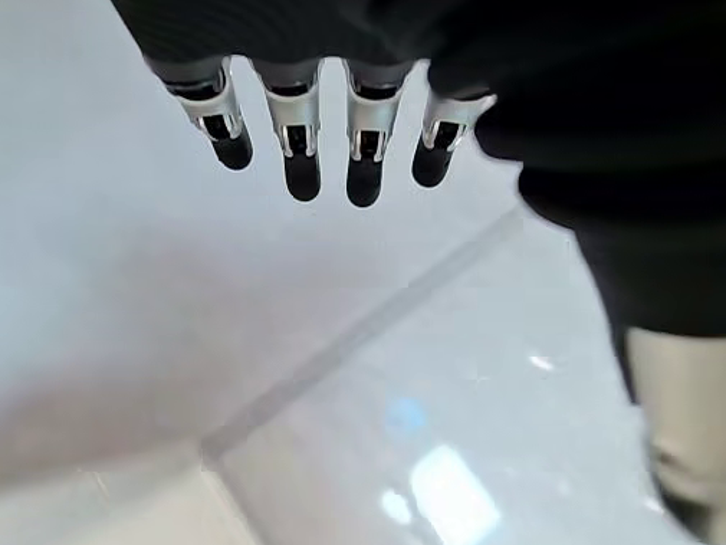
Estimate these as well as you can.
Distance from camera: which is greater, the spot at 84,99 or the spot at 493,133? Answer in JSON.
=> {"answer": "spot at 84,99"}
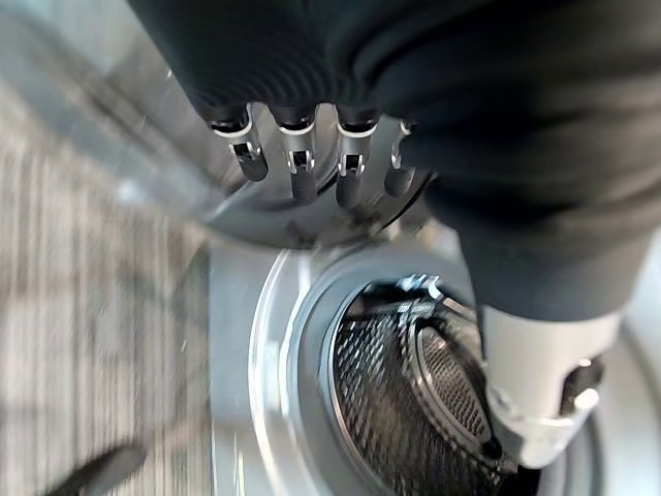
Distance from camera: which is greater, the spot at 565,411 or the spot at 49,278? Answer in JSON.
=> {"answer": "spot at 49,278"}
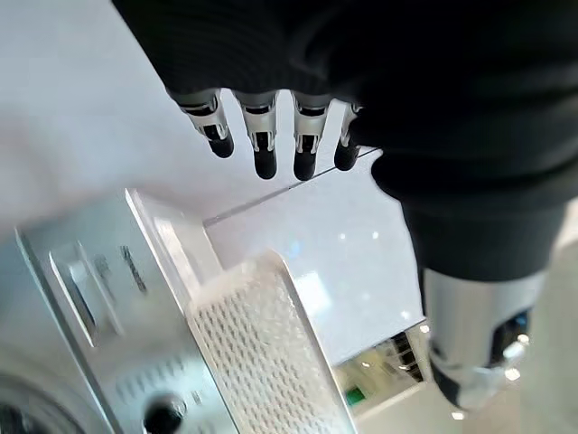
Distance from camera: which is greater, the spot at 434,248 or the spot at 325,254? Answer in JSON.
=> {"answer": "spot at 325,254"}
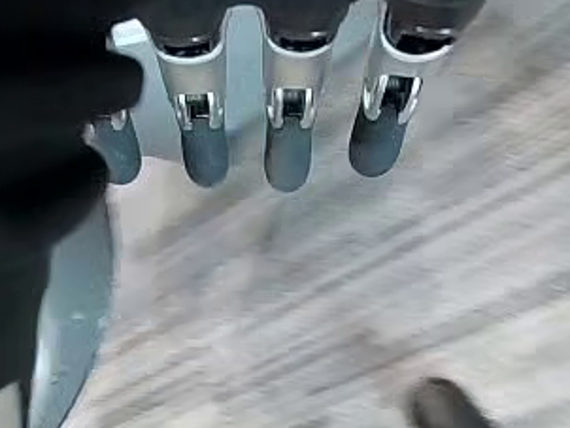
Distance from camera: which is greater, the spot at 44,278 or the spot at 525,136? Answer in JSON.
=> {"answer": "spot at 525,136"}
